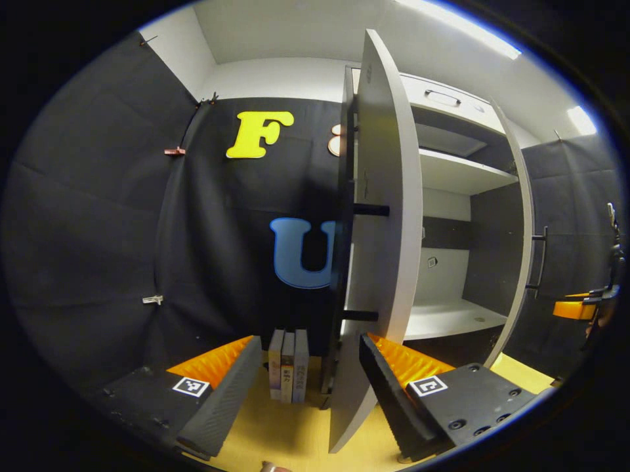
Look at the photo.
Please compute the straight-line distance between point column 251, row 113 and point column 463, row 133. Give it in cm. Close to 89.8cm.
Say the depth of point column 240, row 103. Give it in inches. 31.7in.
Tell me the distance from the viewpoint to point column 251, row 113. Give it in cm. It's 81.4cm away.
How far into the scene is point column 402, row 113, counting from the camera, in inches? Roughly 5.1in from the viewpoint.
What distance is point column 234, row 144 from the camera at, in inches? I'd say 31.2in.
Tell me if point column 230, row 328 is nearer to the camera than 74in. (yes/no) Yes.
